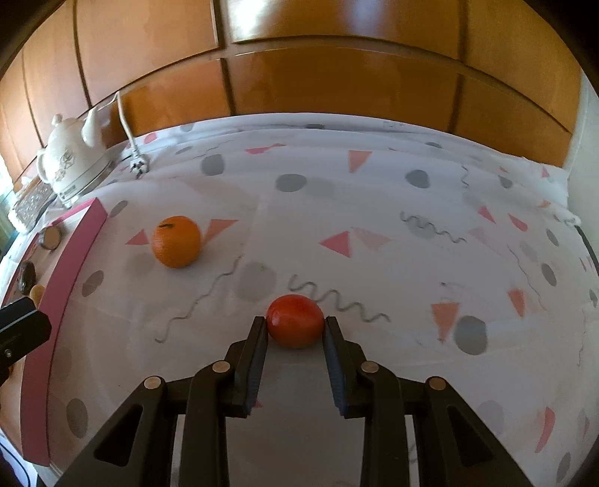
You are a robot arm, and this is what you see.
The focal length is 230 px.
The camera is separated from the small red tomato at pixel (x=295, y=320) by 11 cm.
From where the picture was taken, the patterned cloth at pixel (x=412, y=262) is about 16 cm away.
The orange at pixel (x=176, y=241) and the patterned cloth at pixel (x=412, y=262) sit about 17 cm from each other.
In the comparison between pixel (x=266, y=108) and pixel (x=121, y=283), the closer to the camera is pixel (x=121, y=283).
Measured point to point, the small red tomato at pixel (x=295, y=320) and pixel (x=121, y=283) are 15 cm apart.
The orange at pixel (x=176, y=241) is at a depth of 14 cm.
